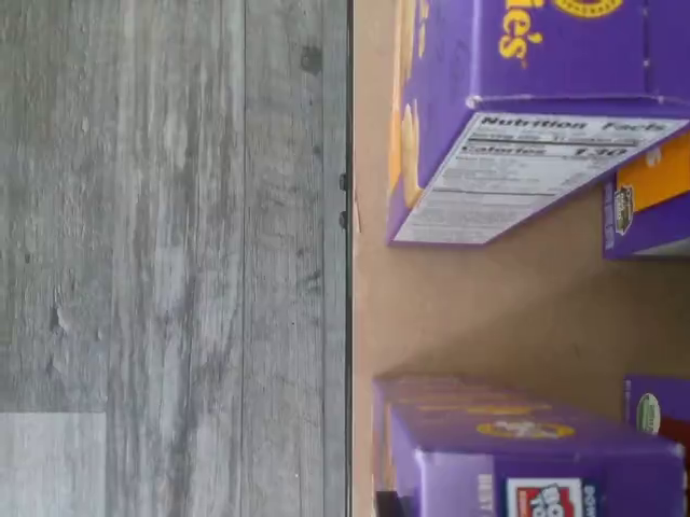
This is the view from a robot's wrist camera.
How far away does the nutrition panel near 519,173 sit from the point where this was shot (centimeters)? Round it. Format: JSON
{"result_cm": 17}
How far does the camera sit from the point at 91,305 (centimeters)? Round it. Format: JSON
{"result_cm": 37}
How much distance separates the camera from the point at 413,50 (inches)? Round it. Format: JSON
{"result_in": 8}
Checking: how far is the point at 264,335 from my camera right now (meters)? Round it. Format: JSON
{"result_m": 0.38}
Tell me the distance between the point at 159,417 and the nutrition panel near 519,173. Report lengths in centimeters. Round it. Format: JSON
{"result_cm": 28}
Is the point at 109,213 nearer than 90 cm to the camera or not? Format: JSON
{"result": true}
